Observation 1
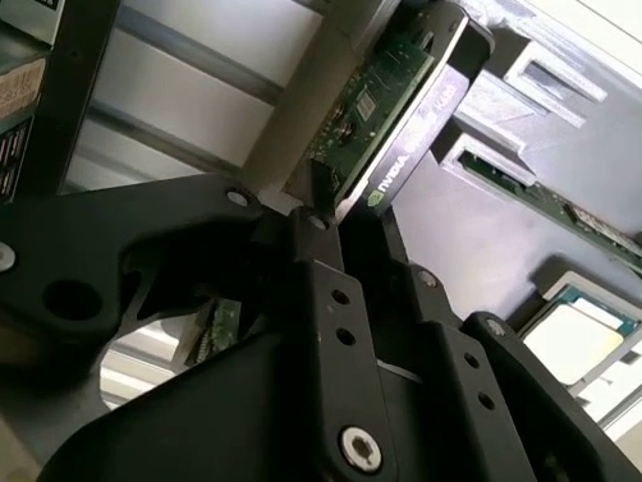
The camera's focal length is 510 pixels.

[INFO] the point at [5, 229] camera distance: 7.1 cm
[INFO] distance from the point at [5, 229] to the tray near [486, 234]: 19.2 cm
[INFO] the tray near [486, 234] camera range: 22.3 cm
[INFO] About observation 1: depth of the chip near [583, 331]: 23.3 cm
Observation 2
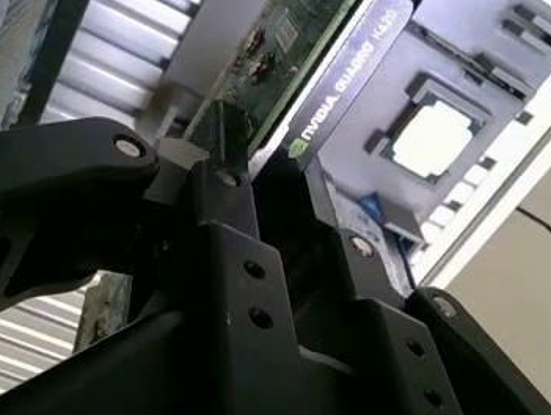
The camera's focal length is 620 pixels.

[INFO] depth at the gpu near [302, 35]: 13.3 cm
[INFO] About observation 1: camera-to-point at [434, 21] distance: 12.8 cm
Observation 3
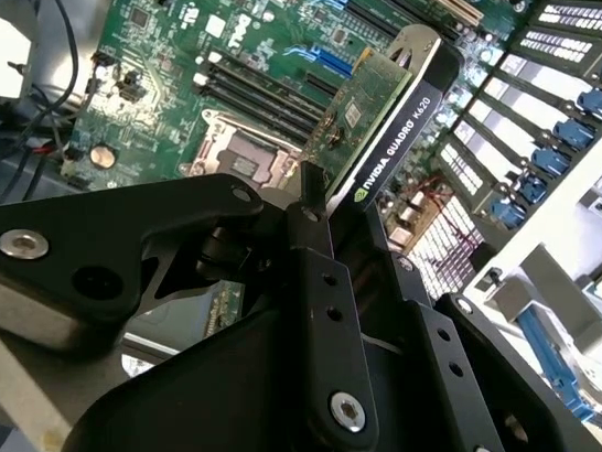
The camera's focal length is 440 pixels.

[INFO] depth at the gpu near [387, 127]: 12.3 cm
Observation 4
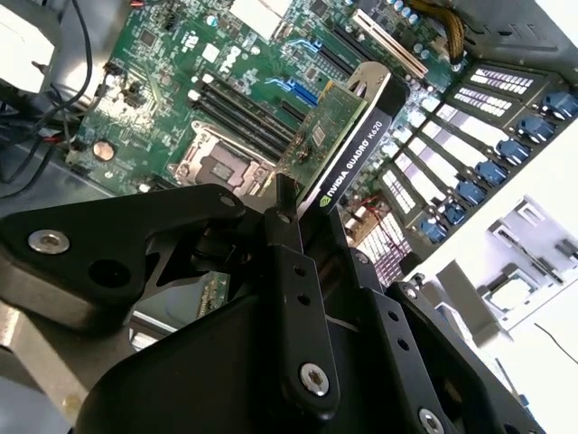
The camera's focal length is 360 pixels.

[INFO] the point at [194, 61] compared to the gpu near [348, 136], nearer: the gpu near [348, 136]
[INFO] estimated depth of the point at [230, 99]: 34.8 cm
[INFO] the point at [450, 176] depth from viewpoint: 28.8 cm
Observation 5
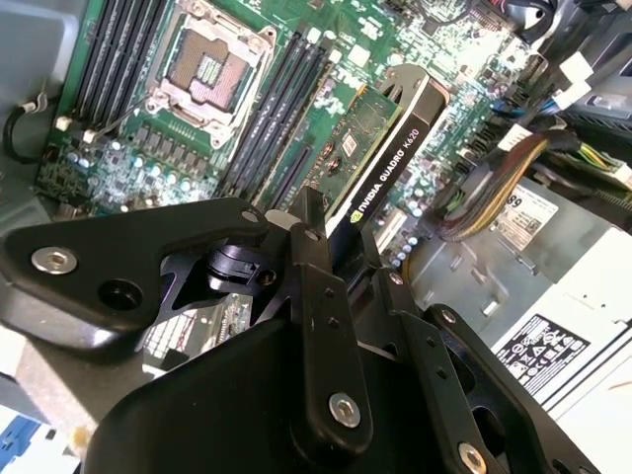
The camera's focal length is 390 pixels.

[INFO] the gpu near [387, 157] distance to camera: 12.6 cm
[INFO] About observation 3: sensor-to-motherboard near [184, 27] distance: 33.4 cm
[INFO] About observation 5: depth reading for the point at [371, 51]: 30.0 cm
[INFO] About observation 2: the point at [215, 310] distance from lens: 7.9 cm
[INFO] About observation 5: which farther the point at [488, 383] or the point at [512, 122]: the point at [512, 122]
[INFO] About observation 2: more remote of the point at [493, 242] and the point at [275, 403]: the point at [493, 242]
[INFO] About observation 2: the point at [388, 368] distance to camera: 8.7 cm
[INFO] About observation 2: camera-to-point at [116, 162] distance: 9.9 cm
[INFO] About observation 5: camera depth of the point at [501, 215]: 29.9 cm
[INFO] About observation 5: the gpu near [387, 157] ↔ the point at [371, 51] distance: 21.1 cm
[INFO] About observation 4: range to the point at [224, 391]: 6.3 cm
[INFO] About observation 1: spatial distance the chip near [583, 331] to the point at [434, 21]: 17.1 cm
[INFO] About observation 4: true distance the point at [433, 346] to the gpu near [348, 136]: 7.1 cm
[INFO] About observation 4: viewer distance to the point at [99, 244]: 7.3 cm
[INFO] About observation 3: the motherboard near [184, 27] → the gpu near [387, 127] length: 27.0 cm
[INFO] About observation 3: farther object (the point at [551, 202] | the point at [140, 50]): the point at [140, 50]
